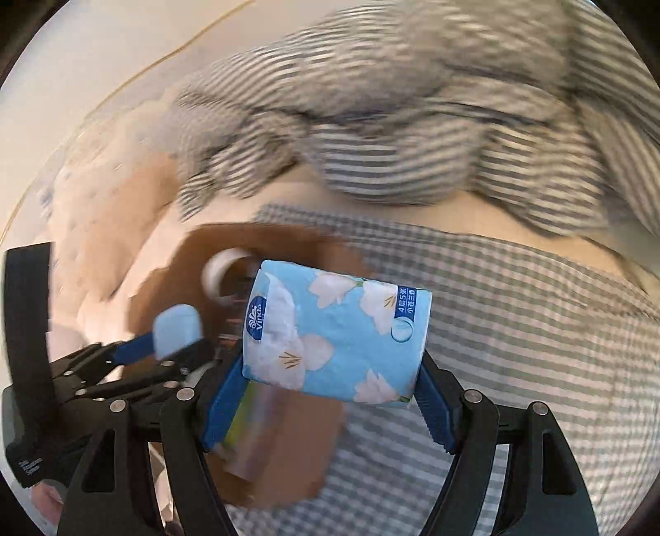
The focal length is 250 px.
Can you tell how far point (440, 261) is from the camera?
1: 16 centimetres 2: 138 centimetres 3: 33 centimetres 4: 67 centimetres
3
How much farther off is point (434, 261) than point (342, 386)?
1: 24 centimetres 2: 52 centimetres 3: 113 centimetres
1
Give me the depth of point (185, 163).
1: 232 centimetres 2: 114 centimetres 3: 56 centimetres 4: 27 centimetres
3
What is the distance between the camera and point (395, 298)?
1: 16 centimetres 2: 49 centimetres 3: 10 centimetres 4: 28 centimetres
3
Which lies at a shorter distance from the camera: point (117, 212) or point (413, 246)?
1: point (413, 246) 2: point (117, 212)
1
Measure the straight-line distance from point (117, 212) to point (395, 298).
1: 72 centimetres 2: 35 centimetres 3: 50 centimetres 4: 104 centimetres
4
